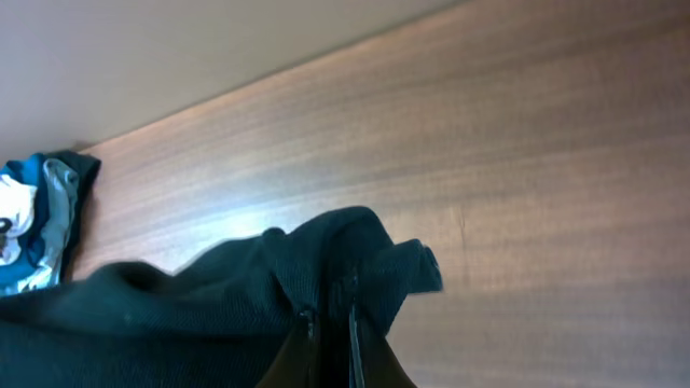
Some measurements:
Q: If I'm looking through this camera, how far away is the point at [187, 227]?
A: 23.1 inches
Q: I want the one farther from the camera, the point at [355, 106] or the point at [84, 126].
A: the point at [84, 126]
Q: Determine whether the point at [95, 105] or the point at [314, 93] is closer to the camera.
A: the point at [314, 93]
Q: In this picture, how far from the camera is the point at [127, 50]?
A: 20.8 inches
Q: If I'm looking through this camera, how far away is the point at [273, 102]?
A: 23.1 inches
